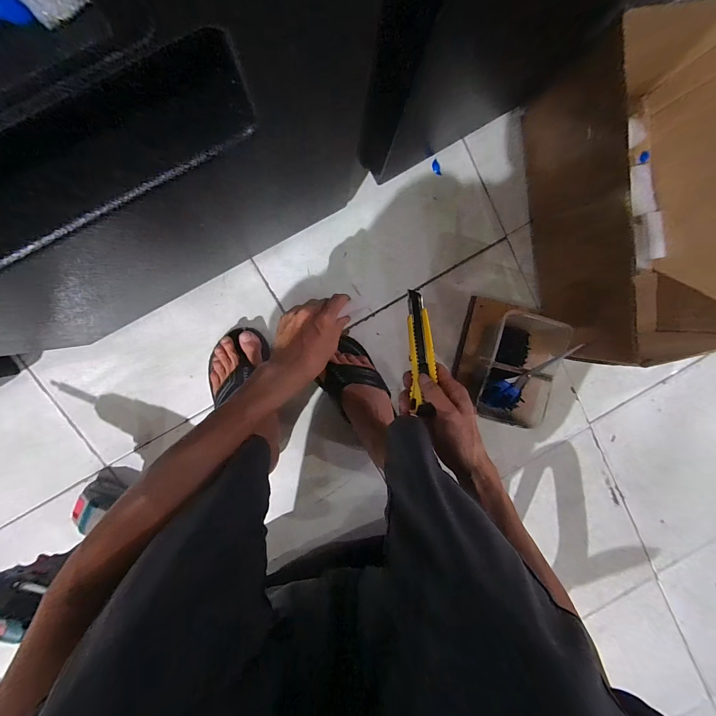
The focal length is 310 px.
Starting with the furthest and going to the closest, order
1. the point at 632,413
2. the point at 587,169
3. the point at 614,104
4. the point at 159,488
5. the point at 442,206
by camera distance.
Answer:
the point at 632,413, the point at 442,206, the point at 587,169, the point at 614,104, the point at 159,488

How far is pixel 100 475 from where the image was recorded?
0.521 m

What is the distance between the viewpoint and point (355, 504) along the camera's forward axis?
567 millimetres

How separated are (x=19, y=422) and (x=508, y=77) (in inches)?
37.11

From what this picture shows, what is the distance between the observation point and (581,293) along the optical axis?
464 mm

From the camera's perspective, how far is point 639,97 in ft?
1.668

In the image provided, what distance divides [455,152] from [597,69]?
0.607 feet

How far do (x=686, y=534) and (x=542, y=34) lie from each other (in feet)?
3.162

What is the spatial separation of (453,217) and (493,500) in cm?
44.2

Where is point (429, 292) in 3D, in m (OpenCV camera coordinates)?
(0.127, -0.115, 0.545)

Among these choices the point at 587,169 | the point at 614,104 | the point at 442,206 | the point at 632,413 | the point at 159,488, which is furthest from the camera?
the point at 632,413

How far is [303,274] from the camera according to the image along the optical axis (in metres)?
0.520

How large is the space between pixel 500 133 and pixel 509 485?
623 millimetres

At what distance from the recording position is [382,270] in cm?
52.8

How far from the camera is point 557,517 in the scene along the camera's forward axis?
2.001 feet

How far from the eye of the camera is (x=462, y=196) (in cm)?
52.1

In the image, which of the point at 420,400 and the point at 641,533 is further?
the point at 641,533

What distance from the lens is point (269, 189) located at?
1.647 ft

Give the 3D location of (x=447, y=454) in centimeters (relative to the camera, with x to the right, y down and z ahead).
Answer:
(10.8, 11.7, 37.2)

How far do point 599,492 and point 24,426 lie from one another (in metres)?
1.040

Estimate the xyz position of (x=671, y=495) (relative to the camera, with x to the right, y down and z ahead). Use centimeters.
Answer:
(64.9, 28.4, 63.9)

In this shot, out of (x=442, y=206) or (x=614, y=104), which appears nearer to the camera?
(x=614, y=104)

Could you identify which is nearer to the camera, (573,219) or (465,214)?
(573,219)
